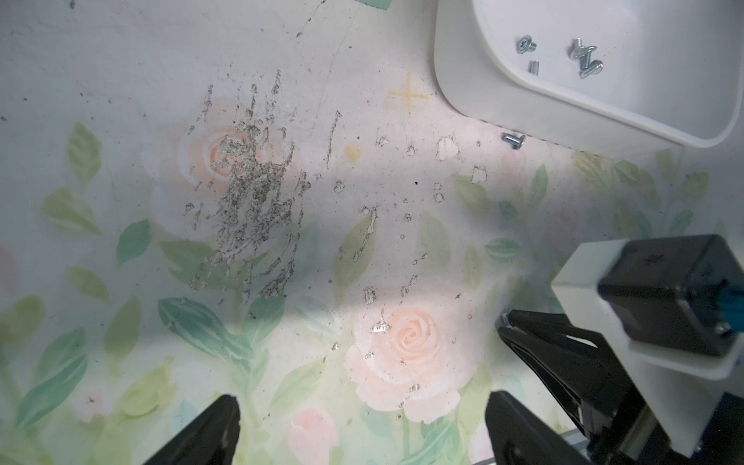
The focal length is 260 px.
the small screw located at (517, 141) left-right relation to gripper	right
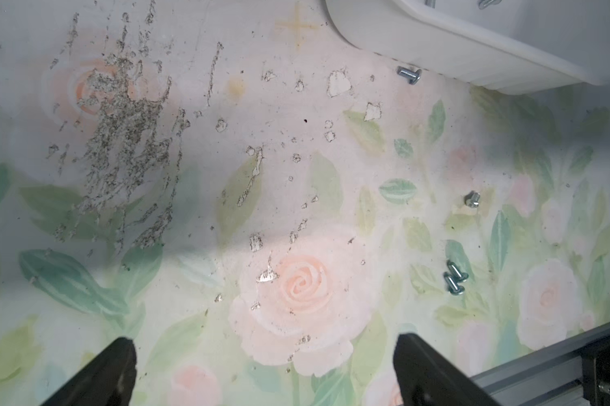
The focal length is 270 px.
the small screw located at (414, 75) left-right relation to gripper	right
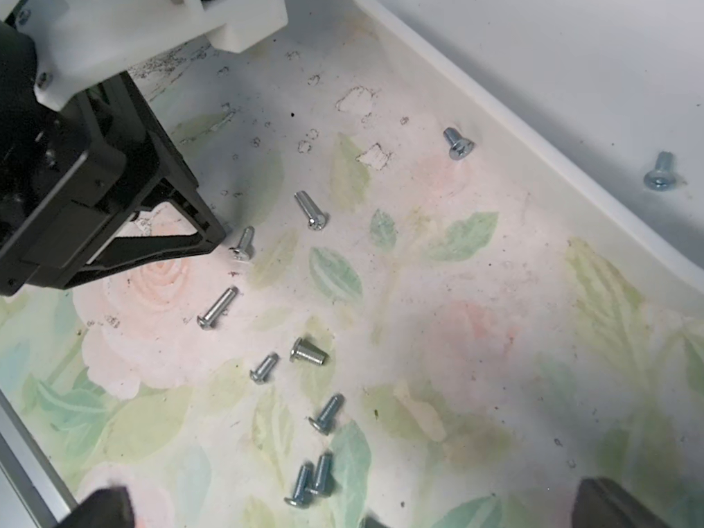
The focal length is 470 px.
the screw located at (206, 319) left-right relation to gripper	left
